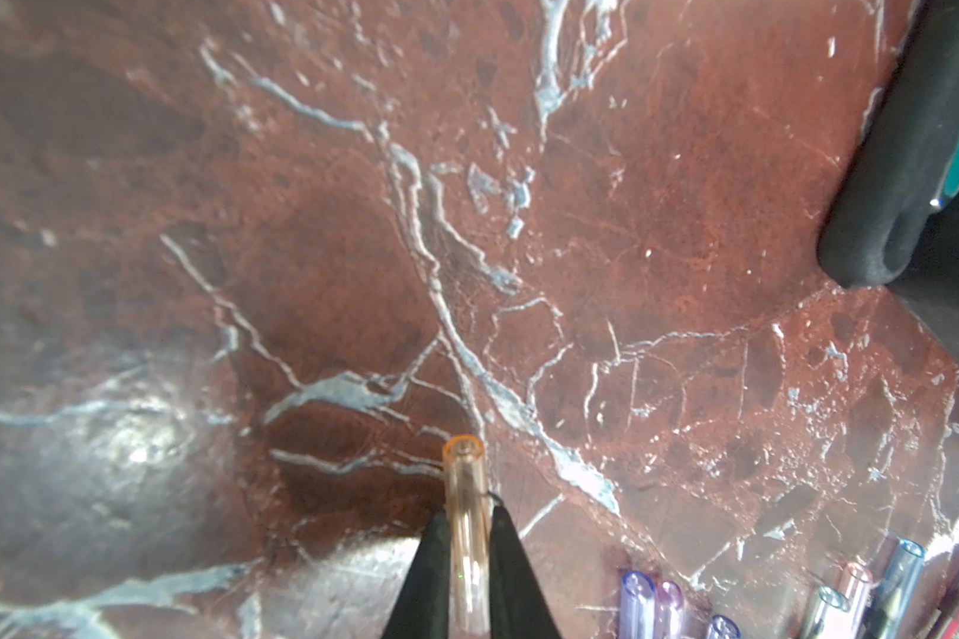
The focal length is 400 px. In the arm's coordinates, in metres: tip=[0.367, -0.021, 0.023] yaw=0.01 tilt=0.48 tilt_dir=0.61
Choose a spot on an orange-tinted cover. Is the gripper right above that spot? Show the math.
Orange-tinted cover: pixel (465, 535)
Going straight down, the gripper lands at: (467, 521)
Error right in the image ≈ 0.000 m
Error up in the image ≈ -0.004 m
Image right, in the arm's axes = (cos(yaw), sin(yaw)) = (cos(0.01), sin(0.01)) = (1.000, 0.010)
Image up, in the arm's axes = (-sin(yaw), cos(yaw)) = (-0.010, 1.000)
Move = error right × image right + error up × image up = 0.000 × (1.000, 0.010) + (-0.004) × (-0.010, 1.000) = (0.000, -0.004) m
Goal = tip + move = (0.367, -0.021) + (0.000, -0.004) = (0.367, -0.025) m
Distance to move = √(0.000² + (-0.004)²) = 0.004 m
Lined up (within 0.02 m)? 0.004 < 0.02, so yes
